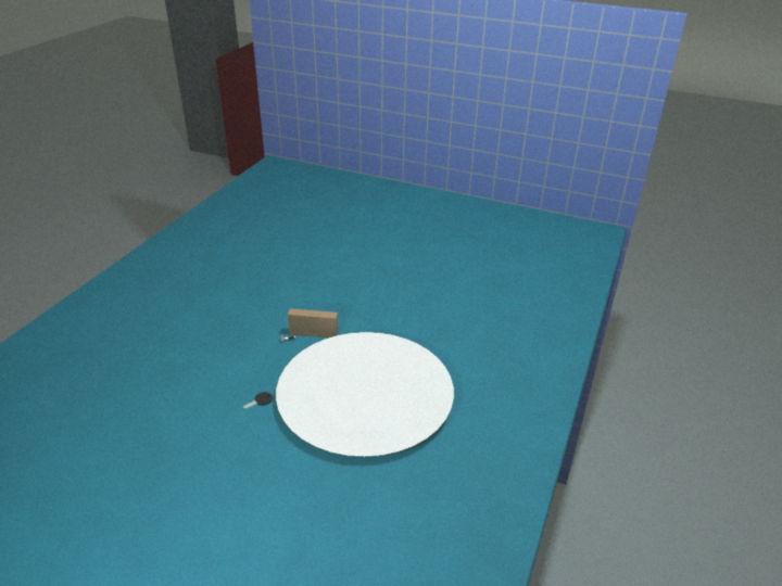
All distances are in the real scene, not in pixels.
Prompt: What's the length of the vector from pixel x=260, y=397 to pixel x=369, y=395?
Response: roughly 16.7 cm

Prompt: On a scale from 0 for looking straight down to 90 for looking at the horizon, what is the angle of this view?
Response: roughly 55°

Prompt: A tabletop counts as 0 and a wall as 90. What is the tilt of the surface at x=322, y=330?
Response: roughly 90°

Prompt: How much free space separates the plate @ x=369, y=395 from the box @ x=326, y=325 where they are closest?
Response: roughly 1.3 cm

